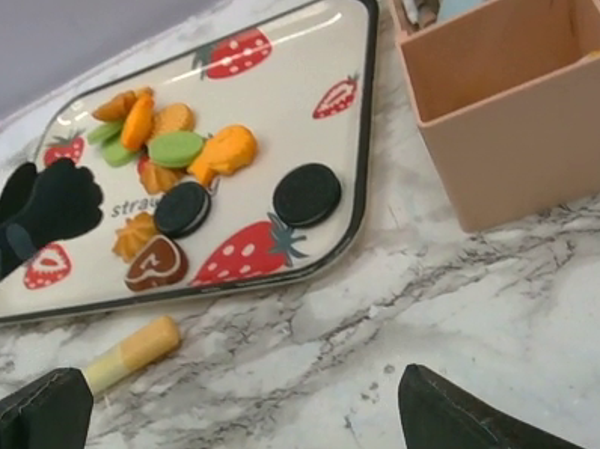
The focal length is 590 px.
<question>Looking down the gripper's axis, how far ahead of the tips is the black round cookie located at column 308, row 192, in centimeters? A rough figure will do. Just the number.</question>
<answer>22</answer>
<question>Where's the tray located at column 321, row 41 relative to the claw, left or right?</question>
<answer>right</answer>
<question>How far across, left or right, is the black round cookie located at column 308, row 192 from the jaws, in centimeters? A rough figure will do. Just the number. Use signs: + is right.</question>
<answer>4</answer>
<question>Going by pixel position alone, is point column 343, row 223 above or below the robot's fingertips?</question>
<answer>above</answer>
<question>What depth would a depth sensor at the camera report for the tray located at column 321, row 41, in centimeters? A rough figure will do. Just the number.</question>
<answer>47</answer>
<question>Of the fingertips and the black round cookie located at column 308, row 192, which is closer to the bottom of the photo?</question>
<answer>the fingertips</answer>
